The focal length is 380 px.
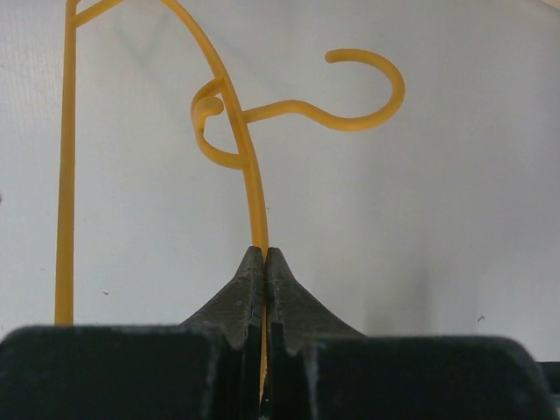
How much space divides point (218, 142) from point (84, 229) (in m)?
0.133

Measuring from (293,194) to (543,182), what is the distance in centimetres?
20.9

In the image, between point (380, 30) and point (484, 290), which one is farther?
point (484, 290)

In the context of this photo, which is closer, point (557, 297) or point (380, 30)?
point (380, 30)

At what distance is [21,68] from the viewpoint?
0.295 m

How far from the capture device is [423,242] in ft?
1.046

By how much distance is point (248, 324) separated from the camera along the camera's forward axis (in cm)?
7.8

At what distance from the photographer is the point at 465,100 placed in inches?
12.18

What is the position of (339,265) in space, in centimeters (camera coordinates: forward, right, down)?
(31.8, 5.0, 4.7)

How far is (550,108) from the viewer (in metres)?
0.312

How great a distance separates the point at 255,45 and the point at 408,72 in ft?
0.410

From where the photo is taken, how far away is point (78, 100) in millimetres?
299

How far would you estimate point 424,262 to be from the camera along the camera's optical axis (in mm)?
320

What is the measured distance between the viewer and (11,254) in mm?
308

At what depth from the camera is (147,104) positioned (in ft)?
0.987

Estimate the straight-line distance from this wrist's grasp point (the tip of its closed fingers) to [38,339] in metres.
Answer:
0.118

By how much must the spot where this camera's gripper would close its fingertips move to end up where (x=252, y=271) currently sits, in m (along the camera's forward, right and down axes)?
(-0.036, -0.002, 0.002)

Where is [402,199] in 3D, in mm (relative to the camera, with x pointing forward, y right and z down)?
(315, 101, -8)

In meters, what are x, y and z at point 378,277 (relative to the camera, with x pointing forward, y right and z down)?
(0.320, 0.083, 0.057)

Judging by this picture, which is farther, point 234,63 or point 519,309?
point 519,309

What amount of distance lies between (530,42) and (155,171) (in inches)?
12.65

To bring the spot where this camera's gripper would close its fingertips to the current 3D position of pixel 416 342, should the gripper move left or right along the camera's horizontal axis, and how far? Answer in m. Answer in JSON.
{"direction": "right", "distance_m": 0.018}

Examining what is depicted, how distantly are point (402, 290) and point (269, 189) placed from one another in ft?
0.463

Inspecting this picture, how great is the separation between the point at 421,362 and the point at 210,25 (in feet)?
1.038

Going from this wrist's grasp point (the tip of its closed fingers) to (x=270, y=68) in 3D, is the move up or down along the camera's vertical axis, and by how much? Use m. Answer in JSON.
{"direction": "up", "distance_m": 0.130}
